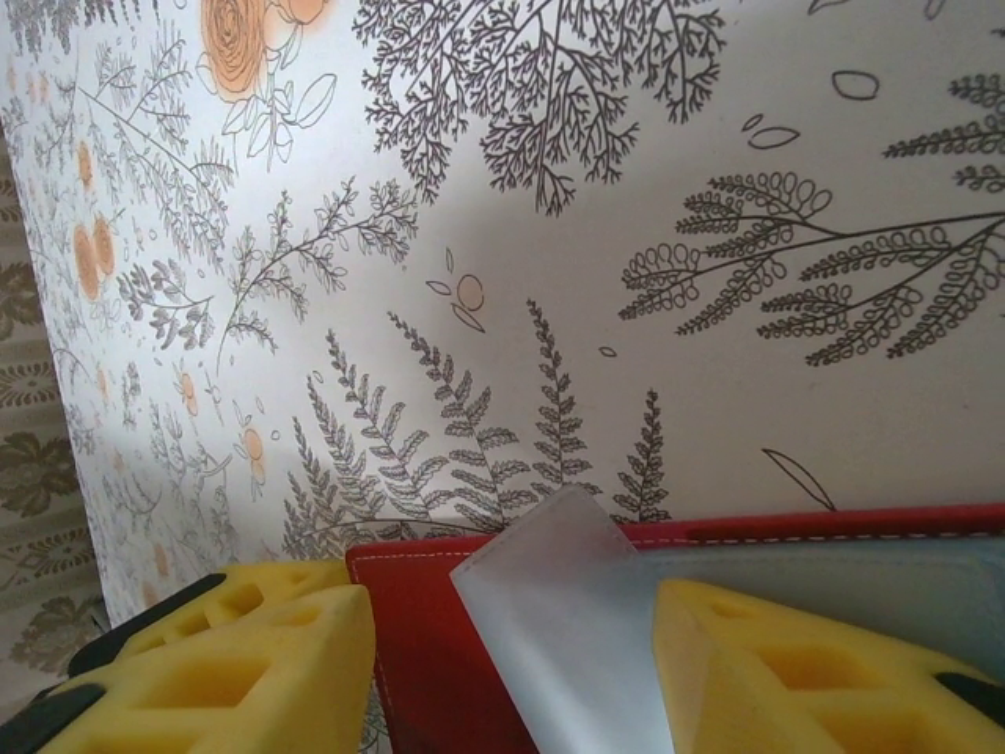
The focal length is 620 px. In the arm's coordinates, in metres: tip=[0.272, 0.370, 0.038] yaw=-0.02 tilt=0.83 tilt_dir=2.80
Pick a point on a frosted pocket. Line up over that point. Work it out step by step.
Frosted pocket: pixel (550, 581)
Going straight down, the gripper lands at: (600, 560)
Error right in the image: about -0.010 m
Error up in the image: about -0.007 m
Image right, in the arm's axes = (cos(yaw), sin(yaw)) = (cos(-0.02), sin(-0.02)) = (1.000, -0.020)
Image up, in the arm's axes = (-sin(yaw), cos(yaw)) = (0.020, 1.000)
Move = error right * image right + error up * image up = -0.010 * (1.000, -0.020) + (-0.007) * (0.020, 1.000) = (-0.010, -0.007) m
Goal = tip + move = (0.272, 0.370) + (-0.010, -0.007) = (0.262, 0.363) m
Distance to move = sqrt((-0.010)^2 + (-0.007)^2) = 0.012 m
Lined up already (within 0.02 m)? 0.012 < 0.02, so yes
